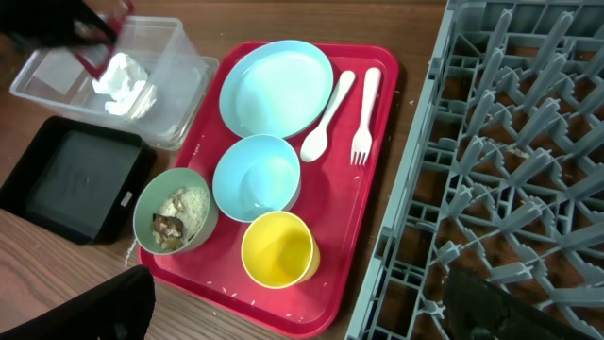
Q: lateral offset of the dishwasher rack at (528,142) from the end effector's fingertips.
Looks like 25.5cm right.

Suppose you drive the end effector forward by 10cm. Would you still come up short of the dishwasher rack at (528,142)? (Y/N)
Y

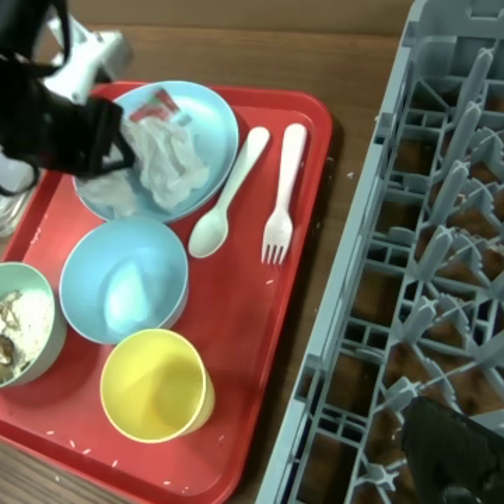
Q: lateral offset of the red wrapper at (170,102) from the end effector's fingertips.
Looks like 2.2cm left.

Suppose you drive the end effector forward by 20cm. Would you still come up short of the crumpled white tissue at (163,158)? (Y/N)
Y

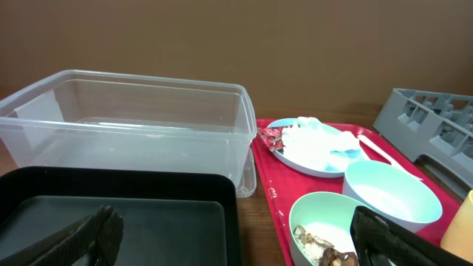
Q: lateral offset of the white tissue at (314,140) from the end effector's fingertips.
Looks like 15.3cm right.

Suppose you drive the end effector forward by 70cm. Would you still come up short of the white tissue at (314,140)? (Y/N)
N

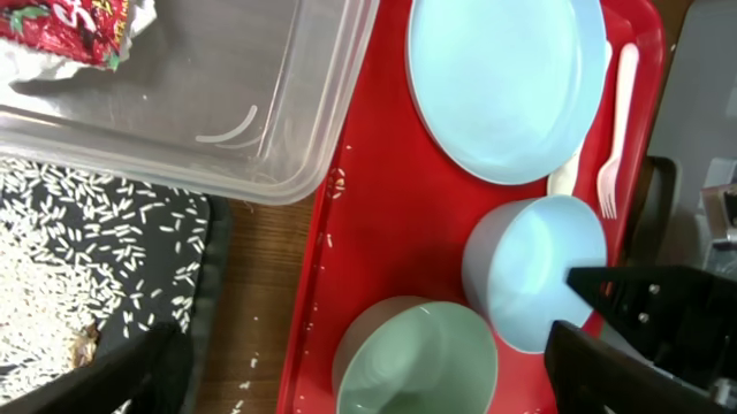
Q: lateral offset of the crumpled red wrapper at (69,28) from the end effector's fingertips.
Looks like 12.6cm left.

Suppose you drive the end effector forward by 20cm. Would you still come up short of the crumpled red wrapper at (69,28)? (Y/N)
N

